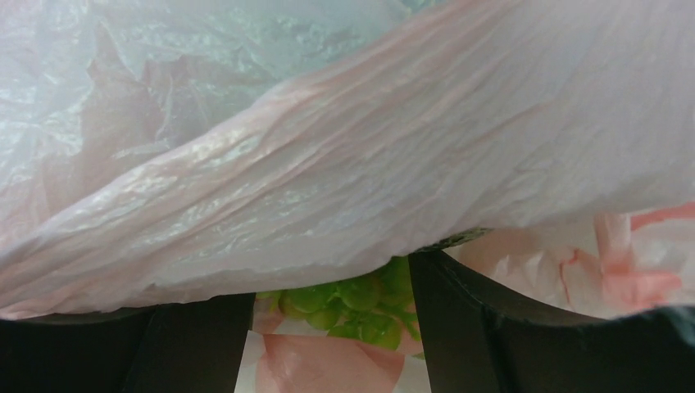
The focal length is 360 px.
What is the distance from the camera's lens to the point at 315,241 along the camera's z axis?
0.086 meters

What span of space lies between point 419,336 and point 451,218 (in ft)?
0.217

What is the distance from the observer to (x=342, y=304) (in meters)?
0.133

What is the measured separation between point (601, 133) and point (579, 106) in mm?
10

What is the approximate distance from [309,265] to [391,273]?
5.0cm

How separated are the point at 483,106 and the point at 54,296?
11.0cm

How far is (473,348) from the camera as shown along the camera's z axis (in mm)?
72

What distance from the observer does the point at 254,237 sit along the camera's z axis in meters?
0.083

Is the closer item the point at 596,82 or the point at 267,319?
the point at 596,82

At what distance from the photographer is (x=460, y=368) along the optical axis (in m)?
0.080

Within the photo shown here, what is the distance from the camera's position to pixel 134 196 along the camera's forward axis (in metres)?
0.077

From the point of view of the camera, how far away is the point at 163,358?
72 mm

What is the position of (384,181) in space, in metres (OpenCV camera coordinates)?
(0.010, -0.005, 0.087)

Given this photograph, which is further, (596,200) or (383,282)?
(383,282)

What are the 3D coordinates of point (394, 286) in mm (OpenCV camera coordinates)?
(18, 31, 130)

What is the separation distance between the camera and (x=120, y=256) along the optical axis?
3.06 inches

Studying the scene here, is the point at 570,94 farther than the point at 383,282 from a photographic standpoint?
No

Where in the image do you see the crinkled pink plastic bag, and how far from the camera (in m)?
(345, 163), 0.084 m
